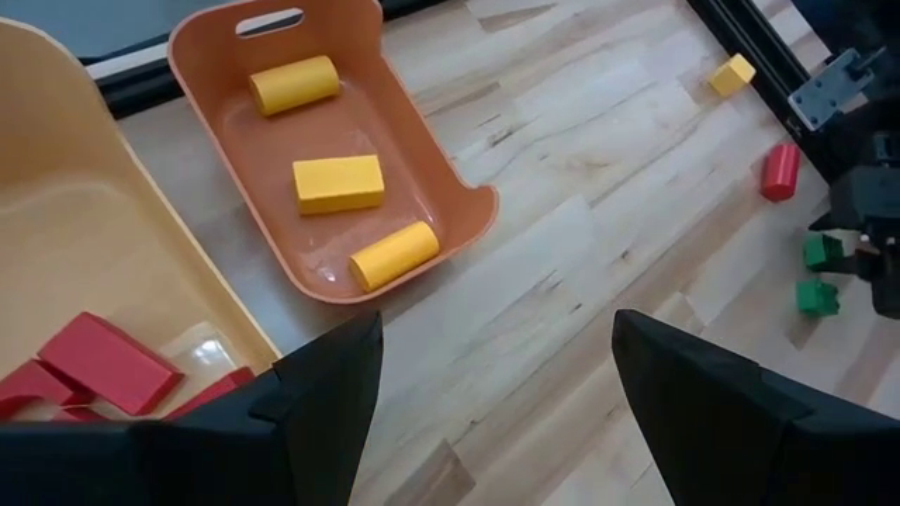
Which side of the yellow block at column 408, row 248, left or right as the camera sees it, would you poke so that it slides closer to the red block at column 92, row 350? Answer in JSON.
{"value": "right"}
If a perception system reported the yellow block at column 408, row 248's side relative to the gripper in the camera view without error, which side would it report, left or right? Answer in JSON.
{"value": "left"}
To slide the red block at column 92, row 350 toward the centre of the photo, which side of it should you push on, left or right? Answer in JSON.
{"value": "left"}
